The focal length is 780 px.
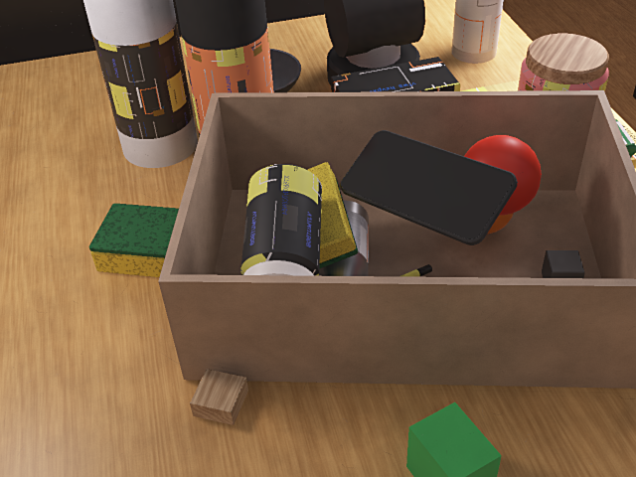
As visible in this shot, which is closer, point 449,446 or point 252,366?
point 449,446

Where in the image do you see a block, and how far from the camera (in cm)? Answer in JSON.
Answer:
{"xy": [219, 397], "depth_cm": 63.3}

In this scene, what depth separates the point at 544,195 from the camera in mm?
821

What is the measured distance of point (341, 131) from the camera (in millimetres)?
791

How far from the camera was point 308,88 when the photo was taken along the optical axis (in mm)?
1003

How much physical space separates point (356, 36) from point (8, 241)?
0.45m

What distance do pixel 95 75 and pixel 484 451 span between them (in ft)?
2.46

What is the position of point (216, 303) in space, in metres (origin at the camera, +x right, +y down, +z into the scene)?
(-0.078, 0.050, 0.599)

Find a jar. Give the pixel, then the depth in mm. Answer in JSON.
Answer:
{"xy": [282, 223], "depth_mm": 624}

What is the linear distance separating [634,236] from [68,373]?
1.613ft

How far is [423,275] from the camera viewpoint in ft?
2.44

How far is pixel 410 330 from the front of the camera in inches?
23.94

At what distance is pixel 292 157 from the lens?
816mm

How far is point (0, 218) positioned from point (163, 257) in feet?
0.73

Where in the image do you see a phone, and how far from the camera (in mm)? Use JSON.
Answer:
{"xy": [429, 186], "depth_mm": 681}

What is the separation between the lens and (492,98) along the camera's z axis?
75.5 cm

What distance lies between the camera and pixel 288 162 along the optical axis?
0.82 meters

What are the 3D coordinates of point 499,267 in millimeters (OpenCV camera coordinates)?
(173, 28, 746)

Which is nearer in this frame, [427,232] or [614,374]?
[614,374]
